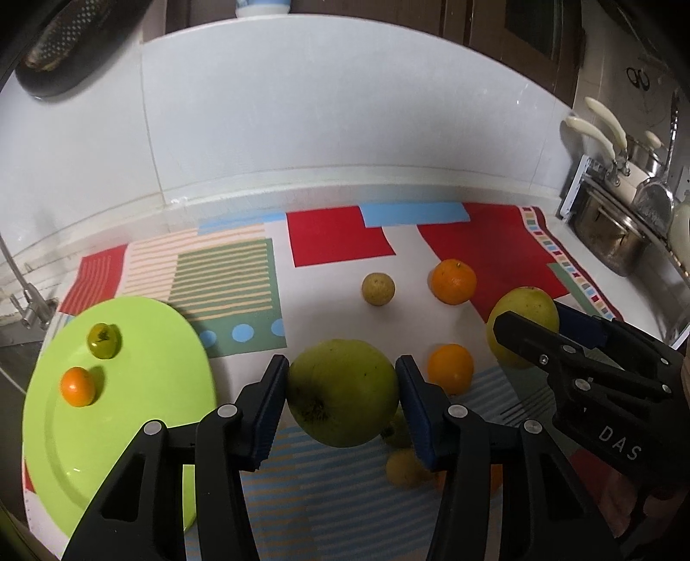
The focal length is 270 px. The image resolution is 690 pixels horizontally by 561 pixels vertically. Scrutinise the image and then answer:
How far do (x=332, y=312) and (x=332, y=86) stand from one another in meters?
0.234

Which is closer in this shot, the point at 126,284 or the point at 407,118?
the point at 126,284

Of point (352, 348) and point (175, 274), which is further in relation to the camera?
point (175, 274)

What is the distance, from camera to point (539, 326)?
10.3 centimetres

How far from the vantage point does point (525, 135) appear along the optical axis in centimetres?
30.1

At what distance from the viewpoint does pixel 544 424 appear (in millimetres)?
145

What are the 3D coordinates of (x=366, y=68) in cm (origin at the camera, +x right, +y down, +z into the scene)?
(2.6, -24.2, 20.9)

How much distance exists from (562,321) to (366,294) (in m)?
0.153

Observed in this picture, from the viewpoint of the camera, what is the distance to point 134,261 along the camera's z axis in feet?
0.775

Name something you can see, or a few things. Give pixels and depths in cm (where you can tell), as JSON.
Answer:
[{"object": "large green fruit", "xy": [343, 391], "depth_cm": 9.3}, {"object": "patterned cloth", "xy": [328, 298], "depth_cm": 22.7}, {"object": "small orange", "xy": [78, 386]}, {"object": "white tiled wall", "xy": [345, 130], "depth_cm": 26.1}, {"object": "small yellowish fruit", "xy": [378, 289], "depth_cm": 21.1}, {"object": "small green fruit", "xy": [104, 341]}]

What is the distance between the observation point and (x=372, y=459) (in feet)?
0.446

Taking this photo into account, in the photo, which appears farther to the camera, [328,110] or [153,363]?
[328,110]

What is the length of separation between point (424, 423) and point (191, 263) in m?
0.259

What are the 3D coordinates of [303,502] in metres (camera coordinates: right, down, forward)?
(-0.022, 0.118, 0.115)

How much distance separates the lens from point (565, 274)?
282 mm

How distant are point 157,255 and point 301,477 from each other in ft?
0.875

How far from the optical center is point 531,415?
152 mm

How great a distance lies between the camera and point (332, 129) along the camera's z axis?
0.258 m
